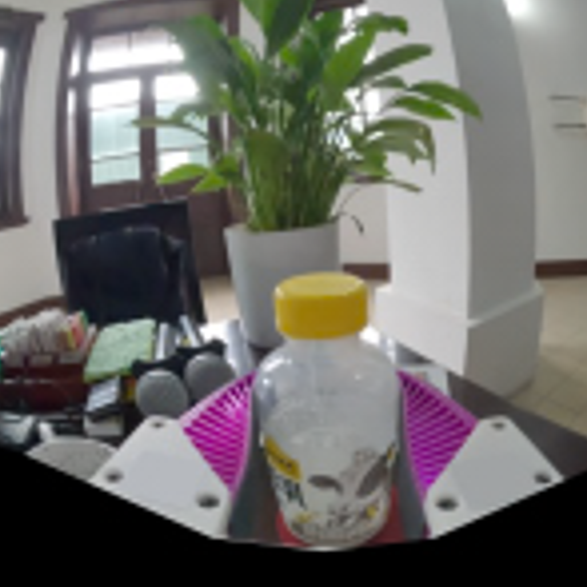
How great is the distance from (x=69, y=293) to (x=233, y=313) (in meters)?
1.81

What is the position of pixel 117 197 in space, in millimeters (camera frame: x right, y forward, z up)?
(-1781, 3088, 878)

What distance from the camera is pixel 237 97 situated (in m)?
0.40

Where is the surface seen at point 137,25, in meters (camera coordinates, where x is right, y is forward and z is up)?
(-1.752, 2.569, 2.672)

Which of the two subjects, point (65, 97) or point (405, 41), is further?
point (65, 97)

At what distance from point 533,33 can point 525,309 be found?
2.68 meters

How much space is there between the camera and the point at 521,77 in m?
0.87

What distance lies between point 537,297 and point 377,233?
208.9cm

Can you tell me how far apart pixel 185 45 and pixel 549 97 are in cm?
306.2

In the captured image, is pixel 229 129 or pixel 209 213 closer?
pixel 229 129

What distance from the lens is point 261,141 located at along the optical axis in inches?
13.95

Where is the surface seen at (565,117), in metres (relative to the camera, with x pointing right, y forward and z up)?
(2.242, 1.943, 1.355)

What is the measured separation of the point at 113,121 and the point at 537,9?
424.8cm

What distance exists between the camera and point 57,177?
256.4 centimetres

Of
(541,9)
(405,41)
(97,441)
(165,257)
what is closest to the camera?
(97,441)

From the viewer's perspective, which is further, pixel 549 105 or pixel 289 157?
pixel 549 105

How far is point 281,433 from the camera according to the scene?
0.14 meters

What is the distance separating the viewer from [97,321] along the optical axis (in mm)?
788

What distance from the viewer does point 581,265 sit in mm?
2205

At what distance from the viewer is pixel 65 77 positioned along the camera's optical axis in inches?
89.35

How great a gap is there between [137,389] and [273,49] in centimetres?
41.1

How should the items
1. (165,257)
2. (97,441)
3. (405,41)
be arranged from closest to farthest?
(97,441) → (165,257) → (405,41)

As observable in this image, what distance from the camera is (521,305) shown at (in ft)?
3.48
